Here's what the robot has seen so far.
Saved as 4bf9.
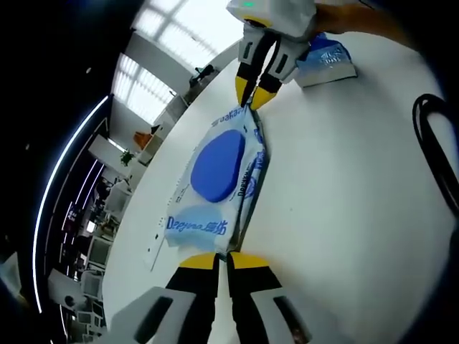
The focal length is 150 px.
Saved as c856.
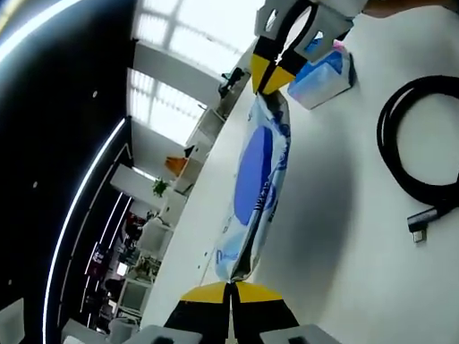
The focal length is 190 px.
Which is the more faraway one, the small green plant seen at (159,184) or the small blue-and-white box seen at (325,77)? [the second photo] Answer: The small green plant.
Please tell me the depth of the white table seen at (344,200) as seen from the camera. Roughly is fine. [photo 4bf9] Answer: 8 cm.
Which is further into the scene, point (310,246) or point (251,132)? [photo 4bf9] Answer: Point (251,132).
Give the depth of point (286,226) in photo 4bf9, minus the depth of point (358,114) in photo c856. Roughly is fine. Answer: -7 cm.
